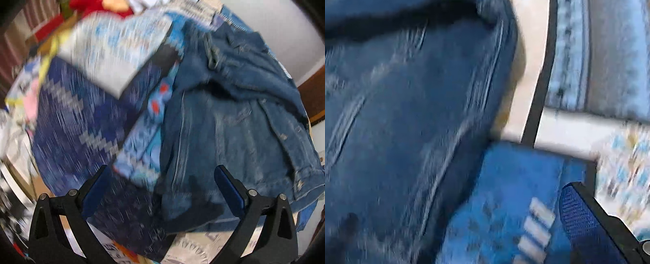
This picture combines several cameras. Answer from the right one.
### How much distance separates the camera from point (394, 149) (centimetres)?
It's about 16.2 centimetres away.

### Estimate depth: the denim jacket at (373, 71). [centimetres]
It's roughly 22.7 centimetres from the lens.

### What is the depth value of the patchwork bedspread at (586, 4) (centimetres)?
The depth is 21.6 centimetres.

### Which is farther out, point (521, 108) or point (427, 185)?
That would be point (521, 108).

### Point (599, 159) and point (411, 86): which is further from the camera?
That would be point (411, 86).

### Looking at this photo, what's the depth of point (434, 150) (centimetres)?
About 15.6 centimetres from the camera.

### How far away from the viewer does point (342, 64) sit (centimetres)?
That's 24.2 centimetres.

### Kindly provide the distance between the patchwork bedspread at (586, 4) and the denim jacket at (373, 71). [centimetres]
Looks like 18.4 centimetres.

